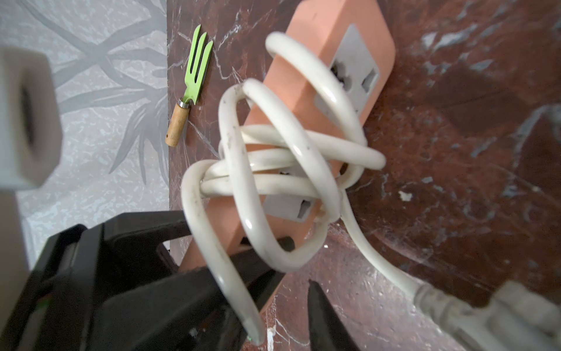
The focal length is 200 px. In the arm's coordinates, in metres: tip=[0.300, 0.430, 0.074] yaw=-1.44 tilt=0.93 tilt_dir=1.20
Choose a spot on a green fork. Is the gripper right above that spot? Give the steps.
Green fork: at (197, 63)
Where the gripper would land: (275, 289)
Offset right in the picture ≈ -0.236 m
Offset up in the picture ≈ 0.191 m
Picture right, in the arm's axes = (cos(yaw), sin(yaw)) = (cos(-1.44), sin(-1.44)) = (0.130, -0.991)
Picture up, in the arm's axes = (-sin(yaw), cos(yaw)) = (0.991, 0.130)
Move = offset right · picture right + offset up · picture up = -0.236 · (0.130, -0.991) + 0.191 · (0.991, 0.130) = (0.159, 0.259) m
Target = tip + move = (0.300, 0.430) + (0.159, 0.259) = (0.459, 0.689) m
Distance to move = √(0.159² + 0.259²) = 0.304 m
Lined up (within 0.02 m)? 0.304 ≥ 0.02, so no
